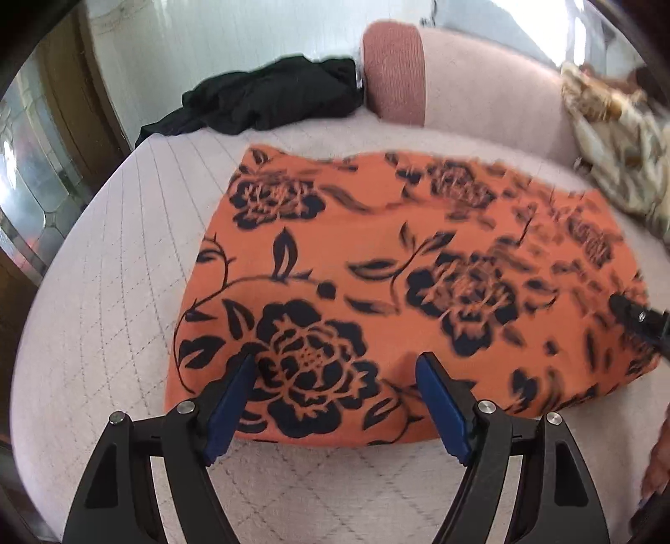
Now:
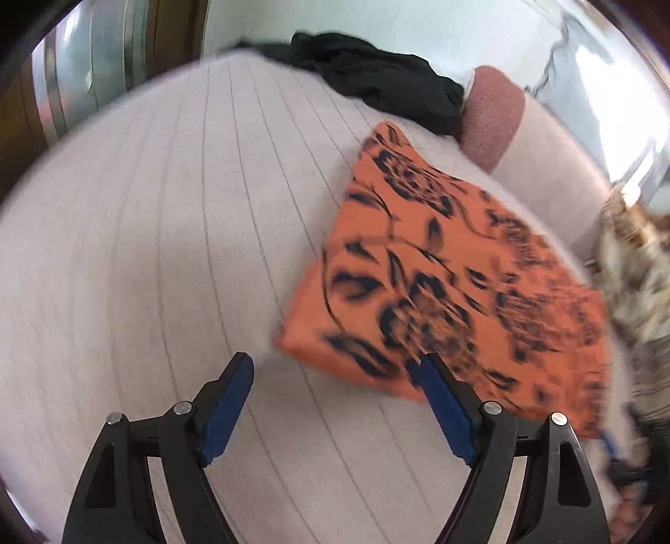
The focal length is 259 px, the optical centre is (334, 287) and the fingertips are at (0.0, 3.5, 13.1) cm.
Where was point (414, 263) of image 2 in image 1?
[260, 298]
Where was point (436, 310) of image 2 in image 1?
[295, 339]
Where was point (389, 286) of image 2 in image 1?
[229, 337]
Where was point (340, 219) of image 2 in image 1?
[187, 288]
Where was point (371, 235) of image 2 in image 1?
[207, 292]
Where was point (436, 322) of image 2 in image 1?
[301, 352]
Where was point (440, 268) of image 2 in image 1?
[302, 285]
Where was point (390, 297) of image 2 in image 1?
[231, 347]
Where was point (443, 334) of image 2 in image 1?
[315, 364]
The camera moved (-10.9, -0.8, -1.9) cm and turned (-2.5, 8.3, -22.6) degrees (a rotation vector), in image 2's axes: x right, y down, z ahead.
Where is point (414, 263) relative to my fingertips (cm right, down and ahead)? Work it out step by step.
In image 1: (260, 298)
Lens distortion: small
With the camera's turn undone = (260, 298) rotated by (2.5, -8.3, 22.6) degrees = (222, 249)
Disparity in x = 222 - 414 = -192 px
Pixels from centre = 222 - 334 = -112 px
Depth = (focal length · move right - pixels from centre · move ahead) / disparity = (259 · (-10.9) - (-112) · (-1.9)) / (-192) = (-2823.1 - 212.8) / (-192) = -3035.9 / (-192) = 15.8 cm
Right of the camera ≈ 5.1 cm
Down from the camera ≈ -1.5 cm
Offset = (right, down, depth) - fingertips = (5.1, -1.5, 15.8) - (0.0, 3.5, 13.1) = (5.1, -5.0, 2.7) cm
Between the fingers? no
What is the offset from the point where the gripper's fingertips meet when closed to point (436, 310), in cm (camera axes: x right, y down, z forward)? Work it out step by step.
In image 1: (295, 339)
Lens distortion: small
With the camera's turn undone = (295, 339) rotated by (2.5, -8.3, 22.6) degrees = (241, 302)
Disparity in x = 241 - 436 = -195 px
Pixels from centre = 241 - 334 = -93 px
Depth = (focal length · move right - pixels from centre · move ahead) / disparity = (259 · (-10.9) - (-93) · (-1.9)) / (-195) = (-2823.1 - 176.7) / (-195) = -2999.8 / (-195) = 15.4 cm
Right of the camera ≈ 6.4 cm
Down from the camera ≈ 1.4 cm
Offset = (right, down, depth) - fingertips = (6.4, 1.4, 15.4) - (0.0, 3.5, 13.1) = (6.4, -2.1, 2.3) cm
Between the fingers? no
